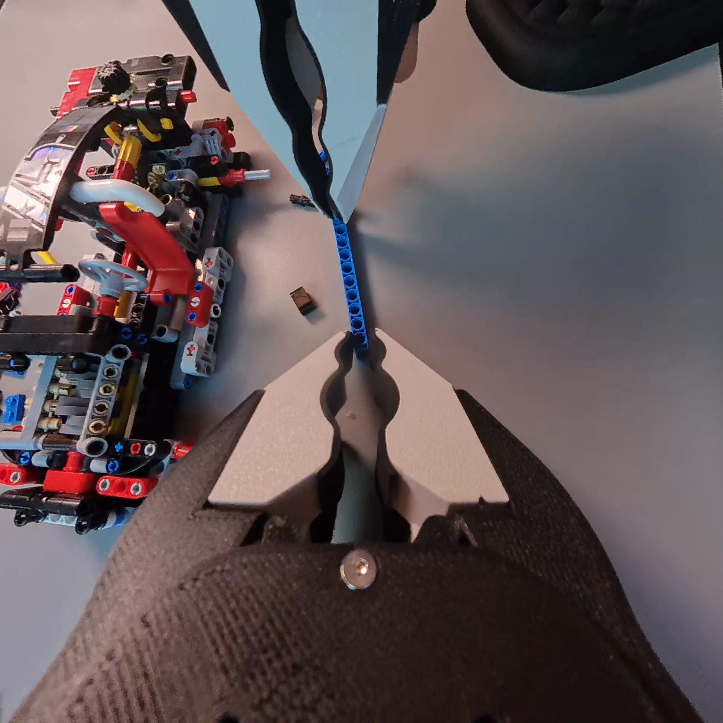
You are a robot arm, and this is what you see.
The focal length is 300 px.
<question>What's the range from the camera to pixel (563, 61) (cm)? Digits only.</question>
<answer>16.1</answer>
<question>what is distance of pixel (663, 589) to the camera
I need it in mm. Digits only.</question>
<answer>113</answer>
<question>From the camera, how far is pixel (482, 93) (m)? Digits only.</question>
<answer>0.181</answer>
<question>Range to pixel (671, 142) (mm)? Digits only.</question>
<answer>154</answer>
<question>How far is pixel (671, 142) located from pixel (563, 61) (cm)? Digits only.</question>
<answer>7.0</answer>
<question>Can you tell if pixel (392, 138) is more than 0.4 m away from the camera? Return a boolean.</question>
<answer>false</answer>
